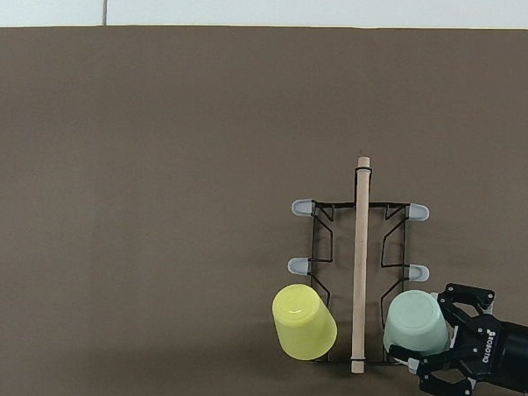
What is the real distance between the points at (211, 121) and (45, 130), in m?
0.244
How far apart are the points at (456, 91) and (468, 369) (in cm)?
43.7
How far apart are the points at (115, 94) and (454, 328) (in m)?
0.605
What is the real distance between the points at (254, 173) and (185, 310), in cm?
22.1
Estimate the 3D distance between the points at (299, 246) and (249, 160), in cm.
14.9
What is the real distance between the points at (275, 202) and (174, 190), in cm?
14.9
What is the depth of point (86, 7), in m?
0.905
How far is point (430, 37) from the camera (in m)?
0.895
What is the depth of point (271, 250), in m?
0.866
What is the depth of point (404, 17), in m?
0.908
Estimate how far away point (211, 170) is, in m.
0.879
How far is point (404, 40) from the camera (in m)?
0.896
